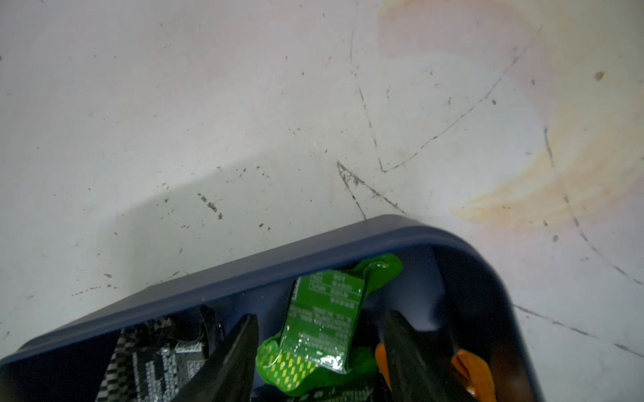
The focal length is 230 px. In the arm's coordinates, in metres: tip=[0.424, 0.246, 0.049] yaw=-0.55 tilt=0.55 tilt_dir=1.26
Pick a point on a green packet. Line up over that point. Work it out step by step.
Green packet: pixel (324, 324)
Spot straight below the gripper: (322, 317)
Error right in the picture ~ 0.001 m
Error up in the picture ~ -0.003 m
Picture right, in the arm's axes = (cos(yaw), sin(yaw)) = (cos(-0.55), sin(-0.55)) = (0.853, -0.523)
Picture up, in the arm's axes = (-sin(yaw), cos(yaw)) = (0.523, 0.853)
Move = error right * picture right + error up * picture up = 0.001 * (0.853, -0.523) + (-0.003) * (0.523, 0.853) = (-0.001, -0.003) m
New position = tip + move = (0.424, 0.246) + (-0.001, -0.003) = (0.423, 0.243) m
Length of the move = sqrt((-0.001)**2 + (-0.003)**2) = 0.003 m
Lined up already (within 0.02 m)? 0.003 < 0.02, so yes
